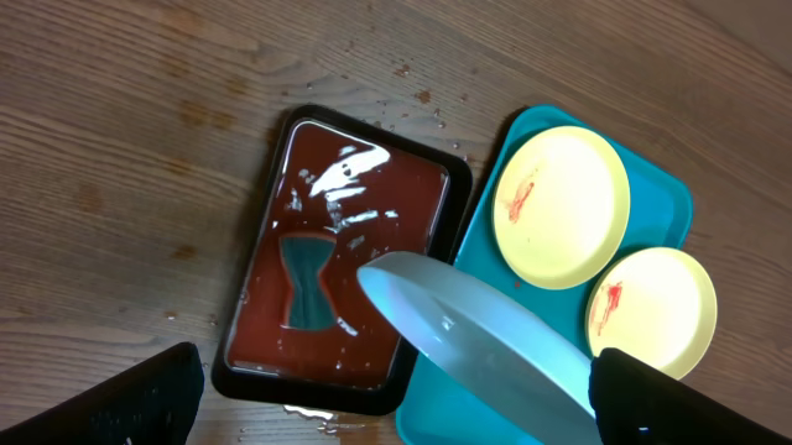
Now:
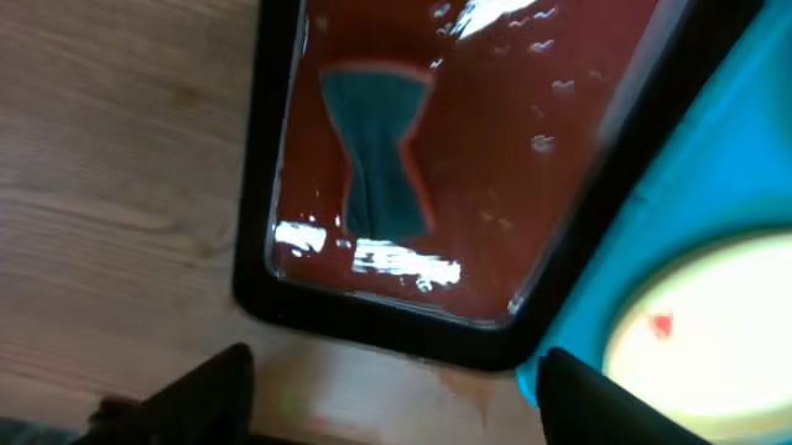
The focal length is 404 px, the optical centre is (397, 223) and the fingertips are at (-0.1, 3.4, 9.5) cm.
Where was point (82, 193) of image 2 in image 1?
[82, 321]
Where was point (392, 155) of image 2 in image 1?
[317, 278]
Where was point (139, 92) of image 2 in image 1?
[155, 249]
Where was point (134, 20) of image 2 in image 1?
[163, 210]
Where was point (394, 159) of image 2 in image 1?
[318, 281]
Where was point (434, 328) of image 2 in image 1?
[337, 391]
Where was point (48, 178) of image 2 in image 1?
[57, 311]
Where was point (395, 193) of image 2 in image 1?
[319, 300]
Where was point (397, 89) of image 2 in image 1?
[321, 245]
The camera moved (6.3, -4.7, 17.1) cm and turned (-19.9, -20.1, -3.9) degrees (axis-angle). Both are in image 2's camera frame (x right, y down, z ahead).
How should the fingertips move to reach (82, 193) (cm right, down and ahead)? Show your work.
Same point in image 1: (82, 321)
Lens distortion: small
Without the rotation = (82, 321) rotated by (19.9, 20.1, 3.9) degrees = (270, 160)
Shift in x = 270 - 82 = 188 px
Pixels from centre = 270 - 397 = -127 px
Depth = (focal length × move right - pixels from centre × move ahead) / shift = (404 × 6.3 - (-127) × 17.1) / 188 = (2545.2 - (-2171.7)) / 188 = 4716.9 / 188 = 25.1 cm
Right of the camera ≈ -19.9 cm
Down from the camera ≈ -1.9 cm
Offset = (right, down, depth) - fingertips = (-19.9, -1.9, 25.1) - (-0.1, 3.4, 9.5) = (-19.8, -5.3, 15.6) cm
Would closing now pinch that exact spot? no
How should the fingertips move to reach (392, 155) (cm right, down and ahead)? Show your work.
Same point in image 1: (317, 278)
Lens distortion: small
Without the rotation = (317, 278) rotated by (19.9, 20.1, 3.9) degrees = (463, 134)
Shift in x = 463 - 392 = 71 px
Pixels from centre = 463 - 397 = 66 px
Depth = (focal length × move right - pixels from centre × move ahead) / shift = (404 × 6.3 - 66 × 17.1) / 71 = (2545.2 - 1128.6) / 71 = 1416.6 / 71 = 20.0 cm
Right of the camera = (x - centre x) × depth / focal length = (392 - 397) × 20.0 / 404 = -0.2 cm
Down from the camera = (y - centre y) × depth / focal length = (155 - 223) × 20.0 / 404 = -3.4 cm
Offset = (right, down, depth) - fingertips = (-0.2, -3.4, 20.0) - (-0.1, 3.4, 9.5) = (-0.1, -6.8, 10.5) cm
Would closing now pinch that exact spot? no
